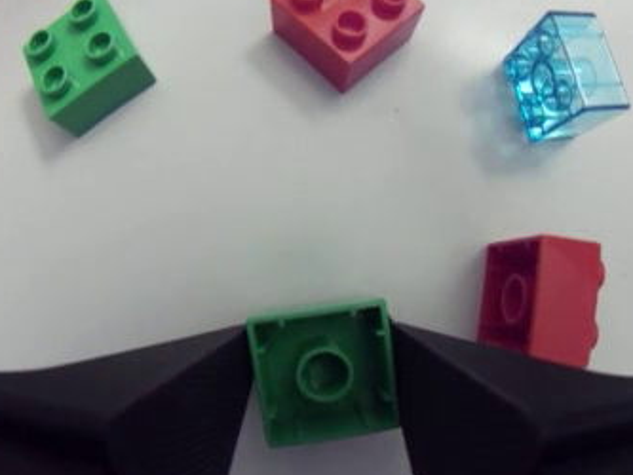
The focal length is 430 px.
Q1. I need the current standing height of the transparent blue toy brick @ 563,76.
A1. 1.2 inches

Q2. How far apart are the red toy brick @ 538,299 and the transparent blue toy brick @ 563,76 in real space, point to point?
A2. 2.4 inches

